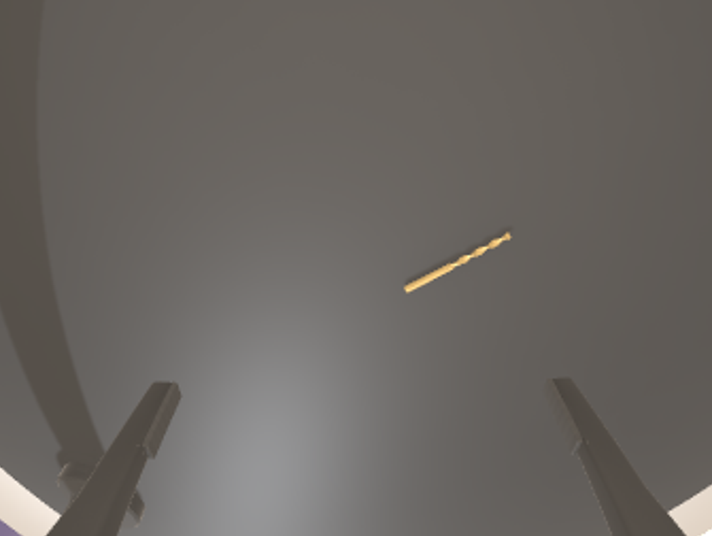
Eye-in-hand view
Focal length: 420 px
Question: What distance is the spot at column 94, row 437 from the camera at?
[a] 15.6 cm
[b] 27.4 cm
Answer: b

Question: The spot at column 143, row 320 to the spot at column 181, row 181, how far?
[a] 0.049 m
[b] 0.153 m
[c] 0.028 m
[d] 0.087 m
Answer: d

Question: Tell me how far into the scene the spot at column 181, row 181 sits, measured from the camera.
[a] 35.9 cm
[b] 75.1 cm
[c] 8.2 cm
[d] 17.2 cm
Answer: d

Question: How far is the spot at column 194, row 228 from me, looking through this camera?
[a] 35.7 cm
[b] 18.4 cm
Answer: b

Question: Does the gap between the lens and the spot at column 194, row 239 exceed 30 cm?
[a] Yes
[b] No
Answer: b

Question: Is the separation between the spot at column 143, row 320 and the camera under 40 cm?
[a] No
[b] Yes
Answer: b

